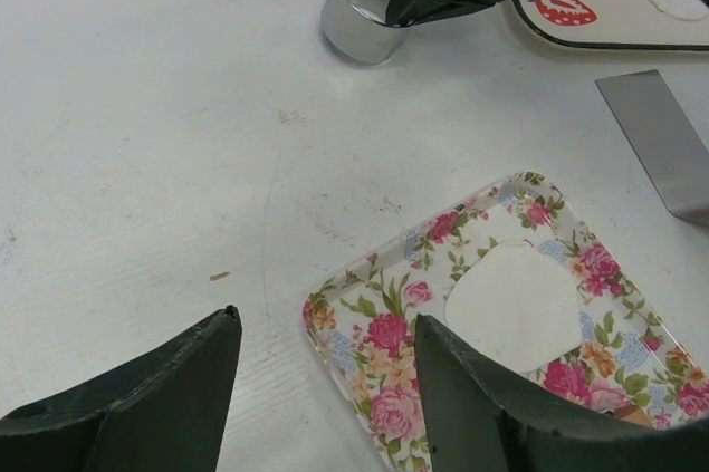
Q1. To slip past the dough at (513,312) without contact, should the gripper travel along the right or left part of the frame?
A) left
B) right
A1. A)

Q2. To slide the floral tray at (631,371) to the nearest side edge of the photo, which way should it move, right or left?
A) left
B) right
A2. B)

